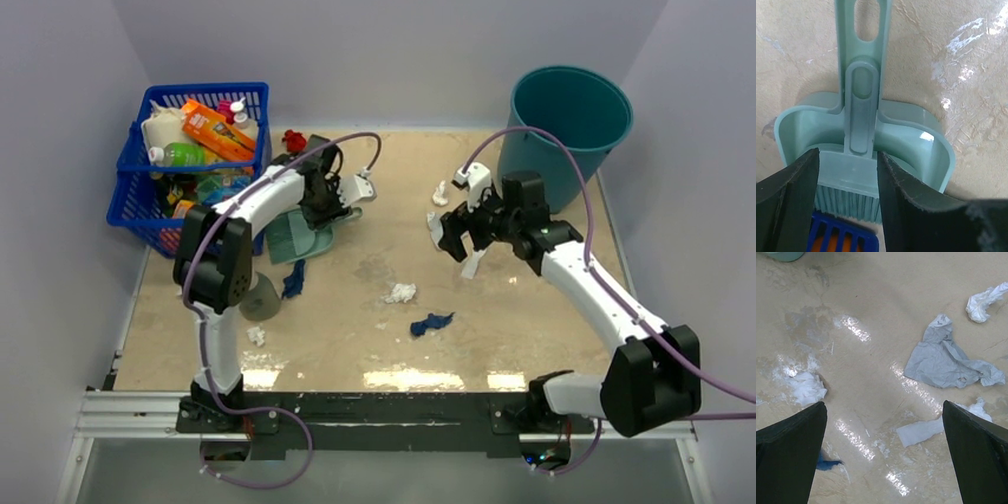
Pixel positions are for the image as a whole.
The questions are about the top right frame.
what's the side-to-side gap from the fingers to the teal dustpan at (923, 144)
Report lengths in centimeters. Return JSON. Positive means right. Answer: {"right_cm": 6.1}
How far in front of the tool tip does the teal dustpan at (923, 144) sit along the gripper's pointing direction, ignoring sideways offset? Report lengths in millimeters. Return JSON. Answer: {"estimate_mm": 24}
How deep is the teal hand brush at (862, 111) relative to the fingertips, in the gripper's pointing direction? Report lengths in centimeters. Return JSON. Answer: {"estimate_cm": 2.1}
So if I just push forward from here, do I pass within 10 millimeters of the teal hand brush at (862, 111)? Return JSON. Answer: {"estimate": false}
